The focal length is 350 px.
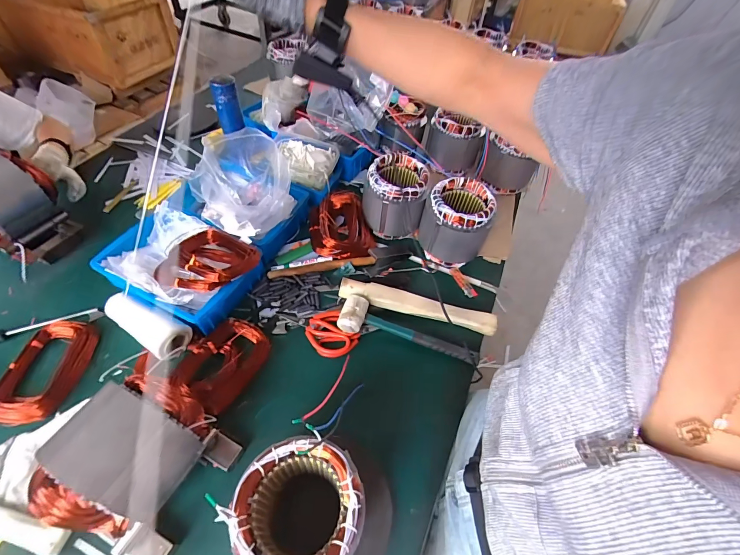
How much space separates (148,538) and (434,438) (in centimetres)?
44.7

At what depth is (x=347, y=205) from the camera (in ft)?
2.869

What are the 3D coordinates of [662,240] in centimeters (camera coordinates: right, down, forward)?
(15.3, -1.9, 18.1)

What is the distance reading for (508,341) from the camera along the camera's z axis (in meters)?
1.533

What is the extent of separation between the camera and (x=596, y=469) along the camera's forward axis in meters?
0.204

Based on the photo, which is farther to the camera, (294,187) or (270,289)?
(294,187)

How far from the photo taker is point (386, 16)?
1.222ft

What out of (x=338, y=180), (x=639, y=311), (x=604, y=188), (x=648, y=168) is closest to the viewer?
(x=639, y=311)

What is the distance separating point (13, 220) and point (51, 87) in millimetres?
1640

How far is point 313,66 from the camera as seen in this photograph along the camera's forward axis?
1.307 feet

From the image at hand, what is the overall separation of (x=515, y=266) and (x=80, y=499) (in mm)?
1809

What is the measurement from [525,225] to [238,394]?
1647mm

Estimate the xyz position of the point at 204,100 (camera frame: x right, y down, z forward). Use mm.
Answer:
(-613, -656, 1286)

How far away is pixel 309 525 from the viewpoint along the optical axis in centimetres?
58.5

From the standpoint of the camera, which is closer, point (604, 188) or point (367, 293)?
point (604, 188)

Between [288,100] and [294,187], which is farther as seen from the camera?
[288,100]

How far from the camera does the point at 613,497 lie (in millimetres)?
195

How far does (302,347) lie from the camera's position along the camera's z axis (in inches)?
26.87

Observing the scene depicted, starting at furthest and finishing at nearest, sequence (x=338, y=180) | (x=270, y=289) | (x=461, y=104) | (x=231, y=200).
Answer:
1. (x=338, y=180)
2. (x=270, y=289)
3. (x=231, y=200)
4. (x=461, y=104)

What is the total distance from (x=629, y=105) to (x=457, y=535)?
1.651ft

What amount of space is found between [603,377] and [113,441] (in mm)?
503

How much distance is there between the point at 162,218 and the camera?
74.0 cm

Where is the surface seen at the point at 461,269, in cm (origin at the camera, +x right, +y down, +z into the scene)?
(21.7, -1.8, 82.3)
